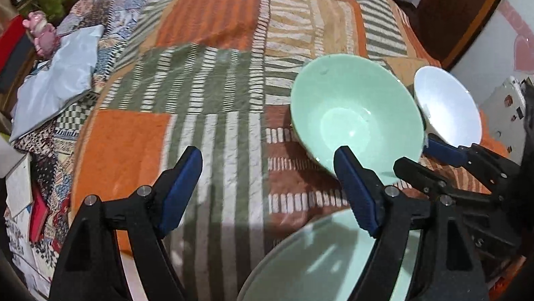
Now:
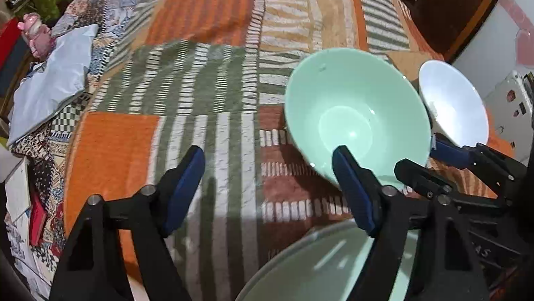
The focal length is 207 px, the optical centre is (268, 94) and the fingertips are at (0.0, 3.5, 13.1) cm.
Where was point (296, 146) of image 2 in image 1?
[300, 143]
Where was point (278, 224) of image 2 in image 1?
[283, 214]
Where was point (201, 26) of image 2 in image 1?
[209, 31]
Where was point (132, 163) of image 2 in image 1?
[144, 158]
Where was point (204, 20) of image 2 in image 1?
[212, 25]
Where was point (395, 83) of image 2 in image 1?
[391, 88]
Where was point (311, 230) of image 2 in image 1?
[313, 219]
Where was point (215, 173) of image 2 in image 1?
[224, 167]
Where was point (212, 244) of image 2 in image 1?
[220, 233]
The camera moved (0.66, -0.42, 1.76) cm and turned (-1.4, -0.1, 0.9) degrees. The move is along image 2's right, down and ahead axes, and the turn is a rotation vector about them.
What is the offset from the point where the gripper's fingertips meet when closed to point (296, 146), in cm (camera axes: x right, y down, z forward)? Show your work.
Match in image 1: (300, 143)
Lens distortion: small
Corrected for the turn = (300, 143) rotated by (1.4, 0.1, -0.9) degrees = (301, 137)
Shift in y = 137 - 146 = -9 px, too small to triangulate
Depth by eye: about 13.6 cm
Right of the camera = (x - centre x) * depth / focal length = (296 - 268) * 13.6 / 207 = 1.8 cm
Down from the camera = (y - centre y) * depth / focal length = (146 - 94) * 13.6 / 207 = 3.4 cm
From the fingertips = (right, down, depth) - fingertips = (1.8, 3.4, 13.6) - (0.0, 3.5, 13.1) = (1.8, -0.1, 0.5) cm
Between the fingers? maybe
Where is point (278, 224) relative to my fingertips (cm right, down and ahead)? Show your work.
Match in image 1: (283, 214)
Lens distortion: too large to triangulate
Depth by eye: about 14.1 cm
Right of the camera: about 0.7 cm
Down from the camera: about 10.2 cm
From the fingertips = (right, down, depth) - fingertips = (0.7, 10.2, 14.1) - (0.0, 3.5, 13.1) = (0.7, 6.7, 1.0) cm
Between the fingers? no
